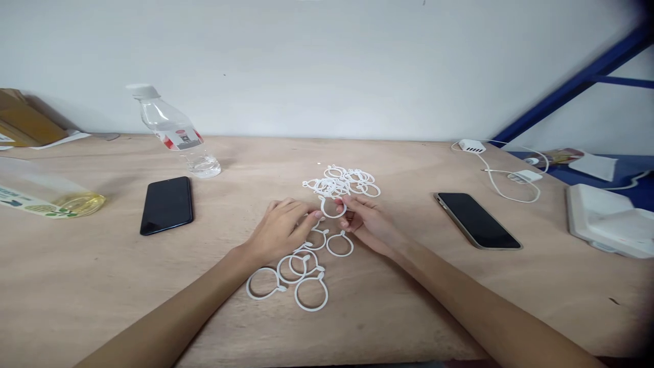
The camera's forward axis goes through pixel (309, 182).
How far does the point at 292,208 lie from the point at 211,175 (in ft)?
0.88

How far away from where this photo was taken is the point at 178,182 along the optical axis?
0.42 meters

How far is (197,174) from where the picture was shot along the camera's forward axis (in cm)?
38.0

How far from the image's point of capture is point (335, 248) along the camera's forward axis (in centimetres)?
25.7

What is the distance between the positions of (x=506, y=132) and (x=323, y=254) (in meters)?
0.84

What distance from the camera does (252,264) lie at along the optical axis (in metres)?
0.20

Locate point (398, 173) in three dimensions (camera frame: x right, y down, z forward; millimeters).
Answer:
(237, -33, 423)

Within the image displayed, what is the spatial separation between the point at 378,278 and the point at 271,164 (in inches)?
14.93

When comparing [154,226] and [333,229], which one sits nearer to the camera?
[333,229]

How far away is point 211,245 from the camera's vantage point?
0.844 ft

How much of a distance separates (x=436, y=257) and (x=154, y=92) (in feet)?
1.64

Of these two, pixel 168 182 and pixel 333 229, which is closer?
pixel 333 229

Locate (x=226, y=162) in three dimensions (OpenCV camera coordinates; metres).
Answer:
(-0.225, -0.071, 0.427)

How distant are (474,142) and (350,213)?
2.025 ft

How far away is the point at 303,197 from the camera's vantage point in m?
0.34

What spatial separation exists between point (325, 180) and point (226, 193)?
221 mm

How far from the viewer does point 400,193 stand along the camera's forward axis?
36.4cm

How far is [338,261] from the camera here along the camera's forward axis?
0.24 meters

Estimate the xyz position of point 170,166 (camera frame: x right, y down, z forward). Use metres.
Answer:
(-0.374, -0.058, 0.426)

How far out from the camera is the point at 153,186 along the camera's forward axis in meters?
0.43
